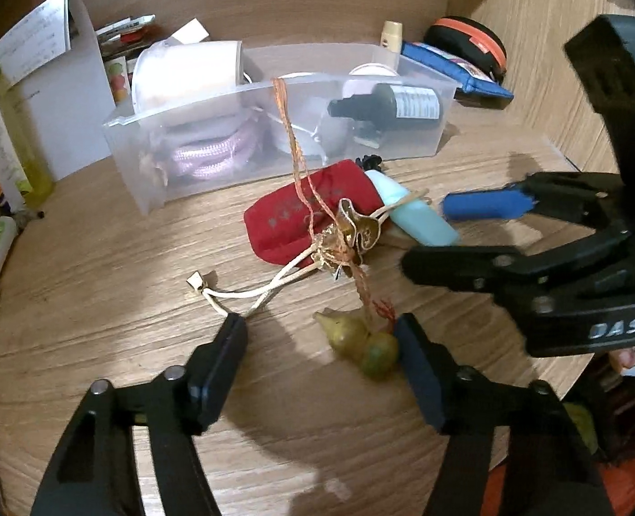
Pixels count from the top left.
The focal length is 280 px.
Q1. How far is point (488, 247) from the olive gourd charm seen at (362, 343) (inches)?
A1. The distance is about 2.5 inches.

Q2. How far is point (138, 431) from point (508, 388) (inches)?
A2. The distance is about 5.9 inches.

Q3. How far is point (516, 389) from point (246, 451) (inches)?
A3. The distance is about 4.0 inches.

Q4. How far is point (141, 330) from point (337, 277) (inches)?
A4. The distance is about 4.3 inches.

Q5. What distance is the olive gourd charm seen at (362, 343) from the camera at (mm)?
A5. Approximately 107 millimetres.

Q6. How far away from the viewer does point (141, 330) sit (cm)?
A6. Roughly 12.2 centimetres from the viewpoint.

